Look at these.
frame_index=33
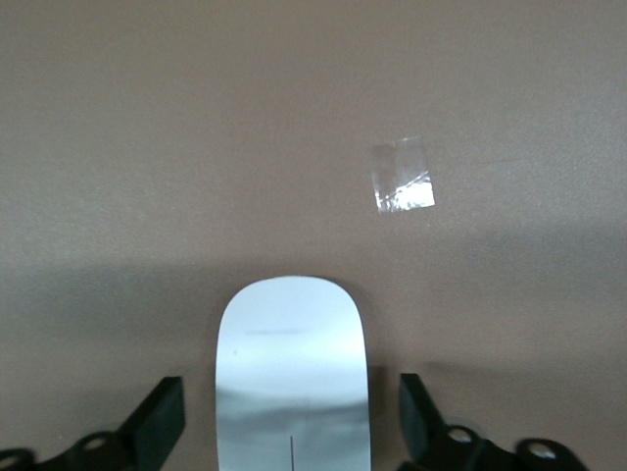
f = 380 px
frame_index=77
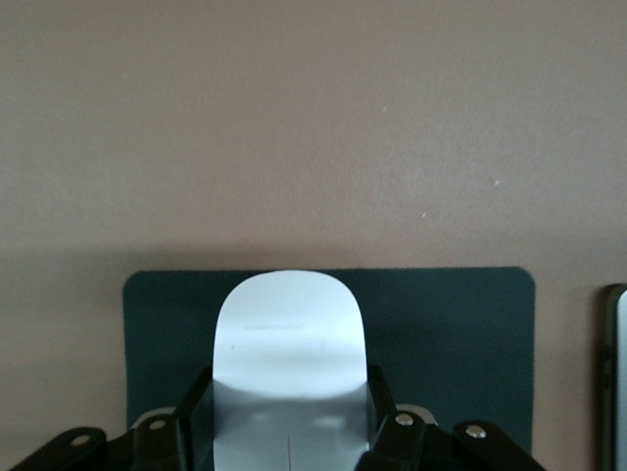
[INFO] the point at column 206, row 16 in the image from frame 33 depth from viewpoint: 160 millimetres
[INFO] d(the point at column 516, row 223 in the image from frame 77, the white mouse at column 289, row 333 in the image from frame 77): 126 millimetres
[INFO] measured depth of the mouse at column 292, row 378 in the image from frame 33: 147 millimetres
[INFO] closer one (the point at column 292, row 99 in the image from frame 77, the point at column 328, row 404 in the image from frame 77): the point at column 328, row 404 in the image from frame 77
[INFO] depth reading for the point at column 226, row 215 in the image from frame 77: 187 millimetres
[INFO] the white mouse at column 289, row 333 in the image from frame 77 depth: 149 millimetres
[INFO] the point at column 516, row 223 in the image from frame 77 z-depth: 189 millimetres
